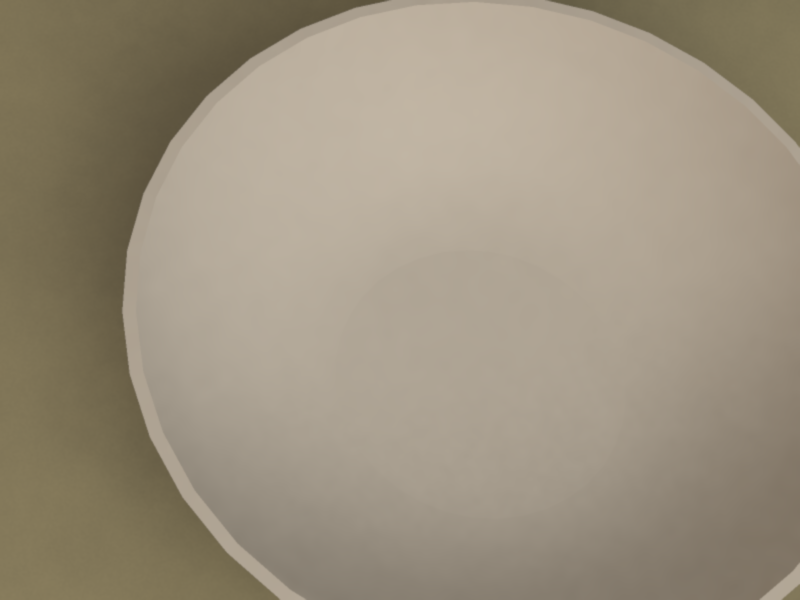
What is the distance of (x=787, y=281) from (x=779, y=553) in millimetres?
76

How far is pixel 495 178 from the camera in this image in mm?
479

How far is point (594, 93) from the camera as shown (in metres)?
0.473

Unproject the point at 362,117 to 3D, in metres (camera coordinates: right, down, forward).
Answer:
(-0.010, -0.047, 0.467)

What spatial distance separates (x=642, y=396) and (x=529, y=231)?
0.175 feet

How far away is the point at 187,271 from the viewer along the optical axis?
434 millimetres

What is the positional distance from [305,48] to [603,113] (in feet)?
0.266

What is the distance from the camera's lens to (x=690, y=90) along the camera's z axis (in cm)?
46.4

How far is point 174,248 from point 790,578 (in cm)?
16.0

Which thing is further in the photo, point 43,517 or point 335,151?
point 335,151

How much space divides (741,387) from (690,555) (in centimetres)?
4.9

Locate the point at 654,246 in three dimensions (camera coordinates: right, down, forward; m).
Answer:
(0.066, -0.014, 0.474)

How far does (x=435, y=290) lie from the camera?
467 mm

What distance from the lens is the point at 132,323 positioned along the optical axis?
1.333 ft

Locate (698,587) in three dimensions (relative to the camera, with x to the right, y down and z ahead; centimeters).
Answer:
(6.8, 6.6, 41.7)

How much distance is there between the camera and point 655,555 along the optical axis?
17.02 inches

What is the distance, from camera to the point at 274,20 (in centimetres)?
50.4

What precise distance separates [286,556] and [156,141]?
0.130 meters

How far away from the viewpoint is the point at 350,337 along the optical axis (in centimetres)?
45.8
